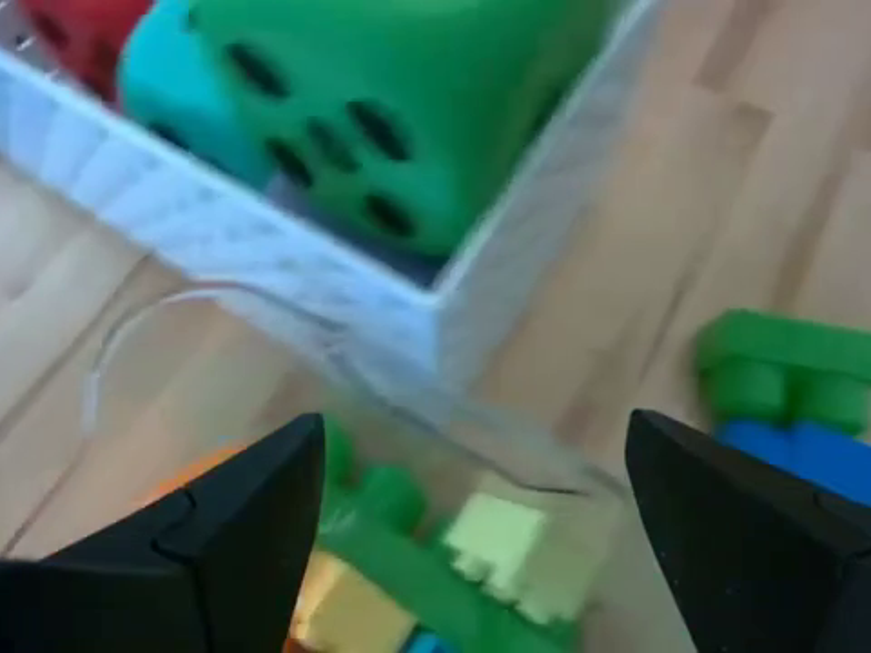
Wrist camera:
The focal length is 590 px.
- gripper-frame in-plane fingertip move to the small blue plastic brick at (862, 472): 0.14 m right; 0.06 m down
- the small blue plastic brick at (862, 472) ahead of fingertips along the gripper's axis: 0.08 m
